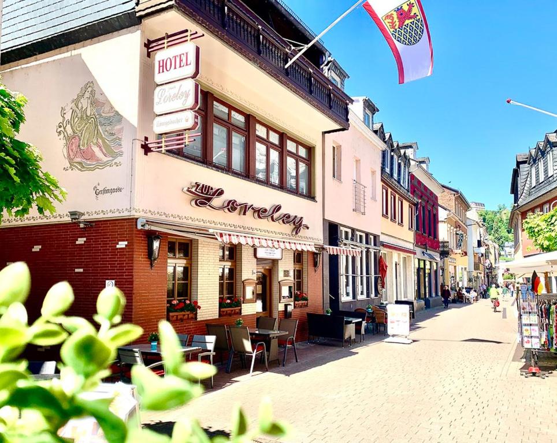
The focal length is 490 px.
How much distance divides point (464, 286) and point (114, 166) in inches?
2043

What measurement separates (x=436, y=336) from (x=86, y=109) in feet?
45.2

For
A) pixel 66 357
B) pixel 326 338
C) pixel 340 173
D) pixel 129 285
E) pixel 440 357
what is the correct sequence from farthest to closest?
pixel 340 173 → pixel 326 338 → pixel 440 357 → pixel 129 285 → pixel 66 357

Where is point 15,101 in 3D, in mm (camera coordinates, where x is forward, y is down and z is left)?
(6301, -1527, 3344)

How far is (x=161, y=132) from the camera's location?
8883mm

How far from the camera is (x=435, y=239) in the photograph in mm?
38031

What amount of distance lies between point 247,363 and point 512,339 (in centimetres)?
1024

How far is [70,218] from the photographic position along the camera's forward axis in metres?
9.61

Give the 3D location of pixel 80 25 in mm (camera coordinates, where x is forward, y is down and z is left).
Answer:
(9750, -3865, 3900)

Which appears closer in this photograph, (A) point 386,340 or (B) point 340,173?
(A) point 386,340

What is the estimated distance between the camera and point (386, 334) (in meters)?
18.1

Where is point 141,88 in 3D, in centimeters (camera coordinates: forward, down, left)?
(920, -248, 254)

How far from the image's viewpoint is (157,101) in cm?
895

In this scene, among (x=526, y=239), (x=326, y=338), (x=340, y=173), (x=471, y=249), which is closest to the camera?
(x=326, y=338)

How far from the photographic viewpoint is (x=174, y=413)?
6141 mm

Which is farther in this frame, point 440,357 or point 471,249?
point 471,249

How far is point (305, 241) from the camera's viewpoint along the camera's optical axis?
50.1 feet

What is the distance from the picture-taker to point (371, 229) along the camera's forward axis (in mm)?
21703

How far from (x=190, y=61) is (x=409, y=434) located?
6.79 m

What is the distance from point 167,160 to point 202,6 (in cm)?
292

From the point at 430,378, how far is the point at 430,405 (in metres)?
2.26

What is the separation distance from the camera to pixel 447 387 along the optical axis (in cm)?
948

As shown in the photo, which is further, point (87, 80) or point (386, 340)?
point (386, 340)
